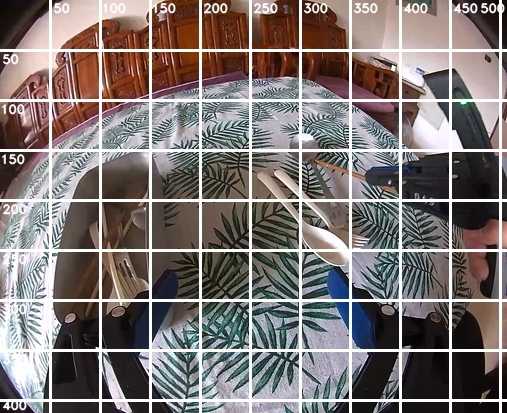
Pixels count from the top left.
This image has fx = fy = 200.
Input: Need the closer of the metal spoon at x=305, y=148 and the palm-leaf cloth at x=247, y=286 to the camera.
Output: the palm-leaf cloth
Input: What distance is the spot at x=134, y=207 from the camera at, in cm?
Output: 22.3 cm
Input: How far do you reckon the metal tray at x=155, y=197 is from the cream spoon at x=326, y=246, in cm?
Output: 19.0 cm
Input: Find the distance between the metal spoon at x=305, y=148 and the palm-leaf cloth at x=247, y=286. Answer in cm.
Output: 20.9 cm
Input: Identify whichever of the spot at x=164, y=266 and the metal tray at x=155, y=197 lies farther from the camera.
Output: the metal tray at x=155, y=197
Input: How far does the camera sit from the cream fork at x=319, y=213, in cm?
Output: 21.4 cm
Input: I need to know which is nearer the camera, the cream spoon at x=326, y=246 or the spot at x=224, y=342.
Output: the spot at x=224, y=342
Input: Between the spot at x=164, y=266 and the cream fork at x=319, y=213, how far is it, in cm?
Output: 17.4 cm
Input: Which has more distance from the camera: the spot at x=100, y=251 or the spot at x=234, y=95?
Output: the spot at x=234, y=95
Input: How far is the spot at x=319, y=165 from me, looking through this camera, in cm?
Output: 27.6 cm
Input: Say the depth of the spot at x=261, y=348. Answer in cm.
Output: 13.9 cm
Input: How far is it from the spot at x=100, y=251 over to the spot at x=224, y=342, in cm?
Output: 15.5 cm
